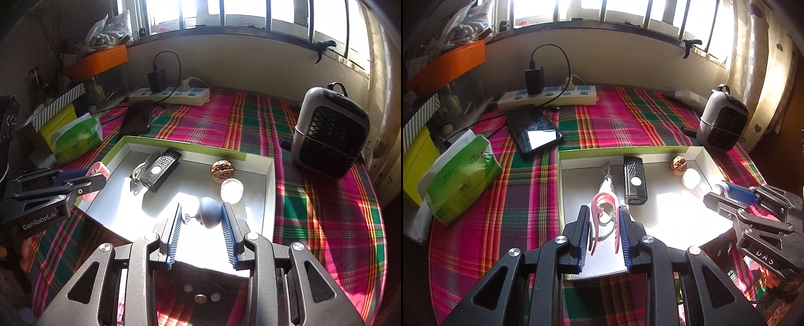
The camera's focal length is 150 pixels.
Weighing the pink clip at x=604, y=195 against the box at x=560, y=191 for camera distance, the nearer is the pink clip.
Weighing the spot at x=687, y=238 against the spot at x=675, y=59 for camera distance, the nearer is the spot at x=687, y=238.
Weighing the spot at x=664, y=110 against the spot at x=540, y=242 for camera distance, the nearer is the spot at x=540, y=242.
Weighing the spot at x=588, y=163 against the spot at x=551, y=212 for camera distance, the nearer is the spot at x=551, y=212.
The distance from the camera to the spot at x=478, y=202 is 0.16 m.
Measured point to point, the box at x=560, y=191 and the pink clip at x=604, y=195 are 0.06 m apart.
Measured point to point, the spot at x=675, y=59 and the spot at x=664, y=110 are 0.24 m apart.
